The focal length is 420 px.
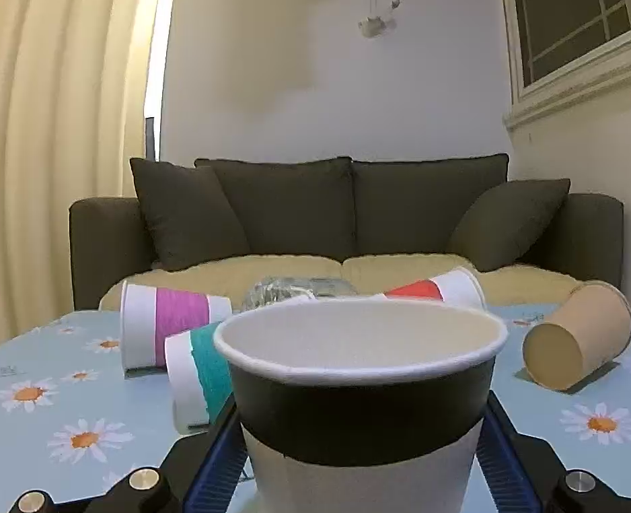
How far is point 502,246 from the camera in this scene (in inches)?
37.20

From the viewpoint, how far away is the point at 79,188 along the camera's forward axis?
1140 millimetres

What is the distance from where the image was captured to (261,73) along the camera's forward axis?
4.843 ft

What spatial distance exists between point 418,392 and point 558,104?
1.292 m

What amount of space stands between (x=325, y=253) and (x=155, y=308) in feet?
3.362

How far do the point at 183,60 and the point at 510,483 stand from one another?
1.757m

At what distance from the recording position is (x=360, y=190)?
133.8 centimetres

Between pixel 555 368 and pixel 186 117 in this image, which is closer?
pixel 555 368

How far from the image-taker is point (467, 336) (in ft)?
0.356

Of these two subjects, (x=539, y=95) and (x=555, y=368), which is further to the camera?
(x=539, y=95)

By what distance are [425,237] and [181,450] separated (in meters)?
1.249

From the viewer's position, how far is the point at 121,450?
189 millimetres

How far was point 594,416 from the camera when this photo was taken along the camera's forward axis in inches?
7.64

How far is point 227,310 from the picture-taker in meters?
0.324

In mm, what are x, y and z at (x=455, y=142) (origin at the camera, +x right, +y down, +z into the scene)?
(509, -435, 1450)

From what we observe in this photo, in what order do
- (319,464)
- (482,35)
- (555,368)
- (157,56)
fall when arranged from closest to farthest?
(319,464) → (555,368) → (482,35) → (157,56)

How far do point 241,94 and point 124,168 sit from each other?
0.533 meters

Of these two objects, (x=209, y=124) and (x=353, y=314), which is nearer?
(x=353, y=314)

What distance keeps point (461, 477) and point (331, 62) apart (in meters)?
1.579

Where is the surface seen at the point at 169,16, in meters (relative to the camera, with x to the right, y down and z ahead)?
(-0.644, -1.026, 1.483)

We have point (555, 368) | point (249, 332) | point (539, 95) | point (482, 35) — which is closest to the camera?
point (249, 332)

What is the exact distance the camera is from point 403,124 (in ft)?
4.781

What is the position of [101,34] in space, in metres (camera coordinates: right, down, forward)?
(-0.752, -0.768, 1.141)
